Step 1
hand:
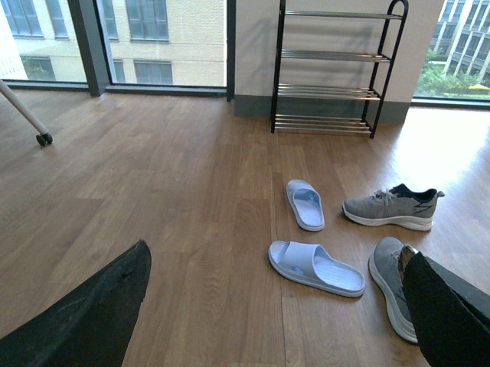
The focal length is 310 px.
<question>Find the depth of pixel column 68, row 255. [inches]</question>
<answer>30.1</answer>
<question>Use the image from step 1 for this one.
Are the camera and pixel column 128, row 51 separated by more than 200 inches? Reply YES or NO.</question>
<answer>NO</answer>
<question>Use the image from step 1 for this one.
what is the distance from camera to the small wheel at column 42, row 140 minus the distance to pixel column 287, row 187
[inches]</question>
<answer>13.1</answer>
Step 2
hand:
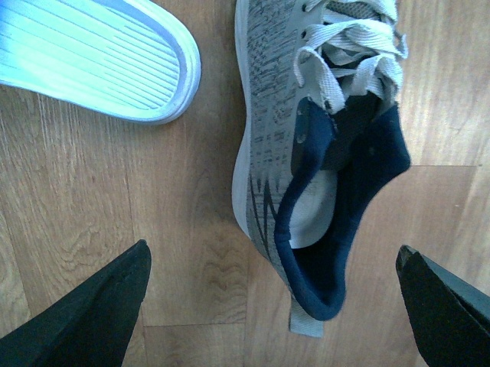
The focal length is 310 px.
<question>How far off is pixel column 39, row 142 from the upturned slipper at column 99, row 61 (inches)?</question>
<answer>3.7</answer>
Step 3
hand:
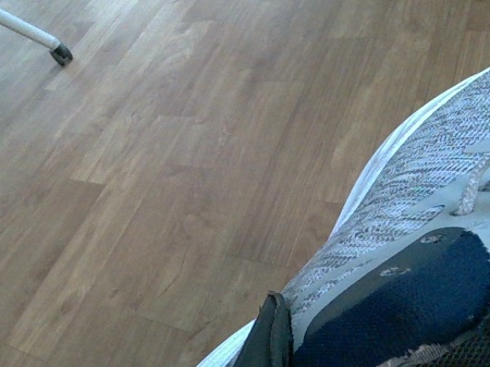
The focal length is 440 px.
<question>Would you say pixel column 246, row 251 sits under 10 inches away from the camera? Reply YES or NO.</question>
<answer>NO</answer>
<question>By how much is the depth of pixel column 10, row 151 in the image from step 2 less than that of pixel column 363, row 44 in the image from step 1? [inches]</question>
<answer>44.3</answer>
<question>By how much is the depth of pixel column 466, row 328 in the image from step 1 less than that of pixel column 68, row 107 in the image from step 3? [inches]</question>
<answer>42.3</answer>
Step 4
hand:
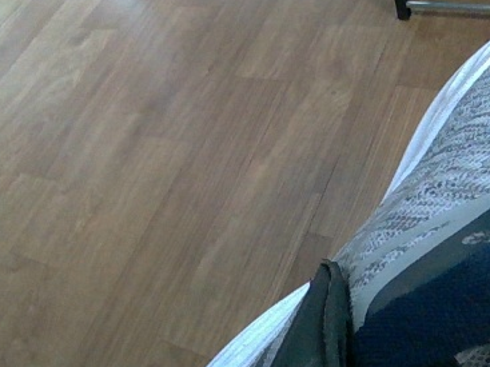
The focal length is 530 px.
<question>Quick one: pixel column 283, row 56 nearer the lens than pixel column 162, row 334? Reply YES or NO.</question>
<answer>NO</answer>
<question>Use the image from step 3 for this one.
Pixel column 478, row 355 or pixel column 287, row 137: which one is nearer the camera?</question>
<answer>pixel column 478, row 355</answer>
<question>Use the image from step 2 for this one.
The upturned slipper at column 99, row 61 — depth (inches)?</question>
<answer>8.2</answer>
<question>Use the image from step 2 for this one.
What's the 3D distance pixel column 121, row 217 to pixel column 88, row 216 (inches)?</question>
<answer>1.1</answer>
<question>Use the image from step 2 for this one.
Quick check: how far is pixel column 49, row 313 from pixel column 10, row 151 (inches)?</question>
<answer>9.4</answer>
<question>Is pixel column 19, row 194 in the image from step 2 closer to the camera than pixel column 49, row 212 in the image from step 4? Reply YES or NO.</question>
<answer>YES</answer>
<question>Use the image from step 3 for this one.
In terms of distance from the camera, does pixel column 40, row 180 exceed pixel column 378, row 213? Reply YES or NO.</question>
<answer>YES</answer>
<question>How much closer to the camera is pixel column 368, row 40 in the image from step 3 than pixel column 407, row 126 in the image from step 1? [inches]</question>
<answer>26.4</answer>
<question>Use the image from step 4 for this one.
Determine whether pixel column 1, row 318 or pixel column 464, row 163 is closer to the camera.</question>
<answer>pixel column 464, row 163</answer>
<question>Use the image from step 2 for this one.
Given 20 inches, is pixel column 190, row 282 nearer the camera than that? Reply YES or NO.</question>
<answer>YES</answer>
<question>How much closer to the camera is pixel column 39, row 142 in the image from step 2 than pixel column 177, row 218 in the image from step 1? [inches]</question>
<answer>25.8</answer>
